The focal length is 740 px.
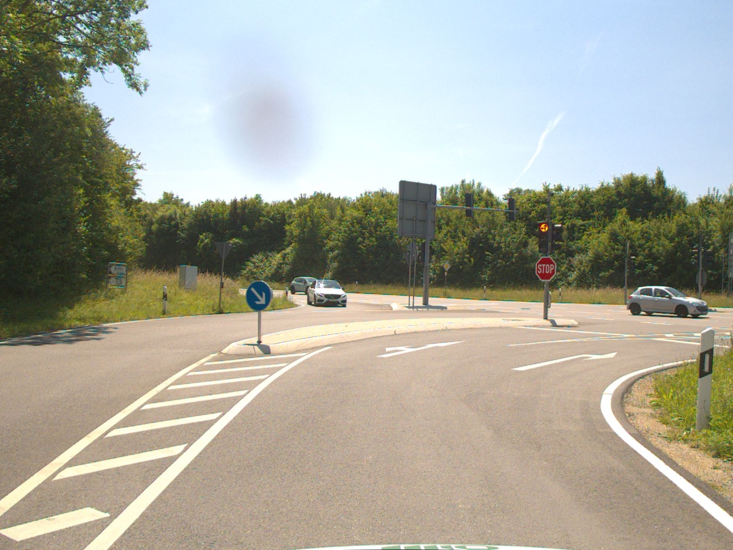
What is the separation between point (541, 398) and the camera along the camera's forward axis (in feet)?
30.4

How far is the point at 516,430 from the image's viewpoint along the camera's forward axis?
7180 millimetres

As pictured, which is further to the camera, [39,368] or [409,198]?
[409,198]

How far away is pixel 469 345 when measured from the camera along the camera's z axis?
16.7 m

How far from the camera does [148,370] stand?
1167 cm

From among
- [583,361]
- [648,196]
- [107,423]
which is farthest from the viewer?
[648,196]

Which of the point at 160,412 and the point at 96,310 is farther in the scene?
the point at 96,310

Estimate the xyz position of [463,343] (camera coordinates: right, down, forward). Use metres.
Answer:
(2.30, 1.54, 17.36)

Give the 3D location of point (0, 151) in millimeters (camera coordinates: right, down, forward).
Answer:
(-10772, -3473, 22323)

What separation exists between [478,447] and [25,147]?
1921 centimetres

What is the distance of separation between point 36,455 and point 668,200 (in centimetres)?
7680

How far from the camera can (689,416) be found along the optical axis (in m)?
7.95

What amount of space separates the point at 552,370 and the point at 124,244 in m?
24.5

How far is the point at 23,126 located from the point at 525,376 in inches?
784

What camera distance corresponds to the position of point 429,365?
41.3ft

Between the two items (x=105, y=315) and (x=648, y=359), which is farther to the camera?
(x=105, y=315)

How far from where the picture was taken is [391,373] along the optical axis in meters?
11.5

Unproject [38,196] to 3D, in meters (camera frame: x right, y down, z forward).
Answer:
(-10.10, -2.31, 23.30)

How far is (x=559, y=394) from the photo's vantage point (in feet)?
31.3

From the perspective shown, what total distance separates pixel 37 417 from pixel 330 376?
14.3 ft

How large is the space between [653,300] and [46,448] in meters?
34.2

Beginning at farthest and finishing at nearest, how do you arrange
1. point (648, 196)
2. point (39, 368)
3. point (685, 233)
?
1. point (648, 196)
2. point (685, 233)
3. point (39, 368)

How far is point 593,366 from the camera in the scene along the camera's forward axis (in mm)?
12954
